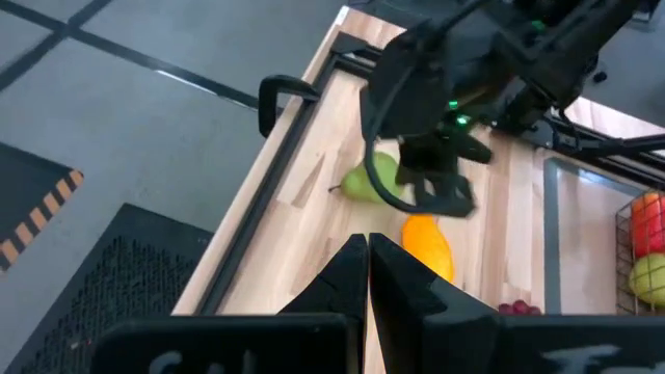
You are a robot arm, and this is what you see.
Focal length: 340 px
Is the spot at pixel (132, 108) farther from the camera than the spot at pixel (87, 250)? True or false? true
Estimate depth: the spot at pixel (570, 172). [metres] 0.615 m
How far from the camera would you say the spot at pixel (79, 344) is? [metres] 0.585 m
The spot at pixel (476, 82) — depth? [metres] 0.240 m
Q: distance between the spot at pixel (73, 236) and the spot at pixel (580, 237)? [metres] 1.479 m
Let me know the depth of the spot at pixel (73, 236). [metres] 1.182 m
i need the depth for the spot at pixel (580, 237)
[metres] 0.548 m
